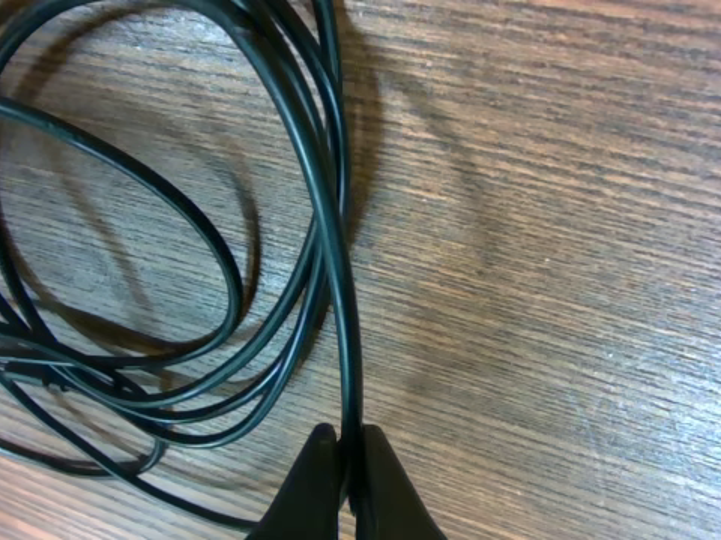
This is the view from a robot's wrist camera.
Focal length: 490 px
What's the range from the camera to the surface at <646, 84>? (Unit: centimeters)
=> The surface at <646, 84> appears at a camera distance of 7.5 centimeters.
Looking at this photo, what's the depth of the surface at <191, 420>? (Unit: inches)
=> The surface at <191, 420> is at a depth of 5.3 inches.
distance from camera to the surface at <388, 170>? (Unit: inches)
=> The estimated depth of the surface at <388, 170> from the camera is 3.6 inches.
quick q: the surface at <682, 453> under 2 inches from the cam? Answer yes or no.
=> no
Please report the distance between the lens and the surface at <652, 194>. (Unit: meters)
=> The camera is separated from the surface at <652, 194> by 0.081 meters.
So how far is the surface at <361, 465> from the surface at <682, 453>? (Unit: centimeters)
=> The straight-line distance between the surface at <361, 465> and the surface at <682, 453> is 7.0 centimeters.
